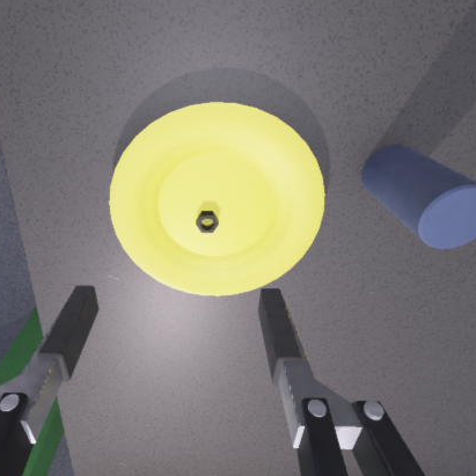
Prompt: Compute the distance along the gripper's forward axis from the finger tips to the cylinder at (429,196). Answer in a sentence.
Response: The cylinder at (429,196) is 5.8 cm ahead.

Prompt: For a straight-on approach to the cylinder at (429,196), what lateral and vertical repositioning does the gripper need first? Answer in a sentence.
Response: It needs 13.1 cm to the right and 2.3 cm up.

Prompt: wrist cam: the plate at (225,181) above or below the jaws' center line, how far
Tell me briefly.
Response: Approximately 0.5 cm up.

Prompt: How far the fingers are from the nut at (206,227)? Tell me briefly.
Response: 12.9 cm, roughly.

